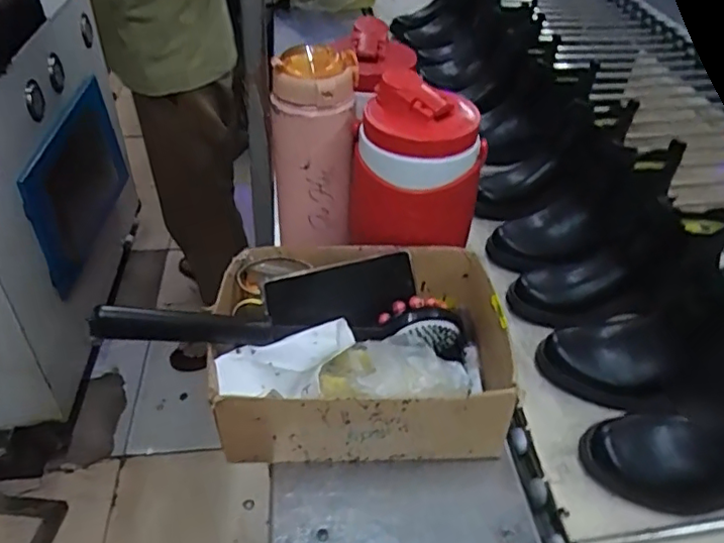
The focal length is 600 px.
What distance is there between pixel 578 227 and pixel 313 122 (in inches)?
16.05

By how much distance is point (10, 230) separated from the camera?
44.15 inches

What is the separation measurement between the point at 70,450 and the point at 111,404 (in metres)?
0.150

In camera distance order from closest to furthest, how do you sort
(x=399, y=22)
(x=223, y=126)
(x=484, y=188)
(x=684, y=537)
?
(x=684, y=537) < (x=484, y=188) < (x=223, y=126) < (x=399, y=22)

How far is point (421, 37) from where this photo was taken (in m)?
1.369

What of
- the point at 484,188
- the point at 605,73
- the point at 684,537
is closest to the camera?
the point at 684,537

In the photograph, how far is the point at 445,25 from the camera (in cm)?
137.9

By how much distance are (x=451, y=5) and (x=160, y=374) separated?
1136 millimetres

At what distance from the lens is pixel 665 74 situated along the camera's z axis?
1.344m

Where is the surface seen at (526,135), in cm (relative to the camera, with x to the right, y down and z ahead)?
(27.7, -22.9, 101.5)

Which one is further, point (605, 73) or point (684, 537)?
point (605, 73)

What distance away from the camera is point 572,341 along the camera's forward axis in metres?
0.684

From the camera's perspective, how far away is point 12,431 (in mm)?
1291

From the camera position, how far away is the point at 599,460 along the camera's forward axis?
57.6 cm

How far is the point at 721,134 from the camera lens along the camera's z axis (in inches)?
48.42

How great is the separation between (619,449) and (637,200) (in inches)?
14.62

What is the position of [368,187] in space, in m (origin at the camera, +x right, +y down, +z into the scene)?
(0.007, -0.102, 0.727)

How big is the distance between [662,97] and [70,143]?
1259mm

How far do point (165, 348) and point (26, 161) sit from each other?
0.590 meters

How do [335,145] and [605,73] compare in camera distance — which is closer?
[335,145]

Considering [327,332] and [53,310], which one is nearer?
[327,332]

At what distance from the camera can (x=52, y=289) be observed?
128.2 cm

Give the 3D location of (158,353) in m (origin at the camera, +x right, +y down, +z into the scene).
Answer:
(-0.524, 0.212, 1.547)
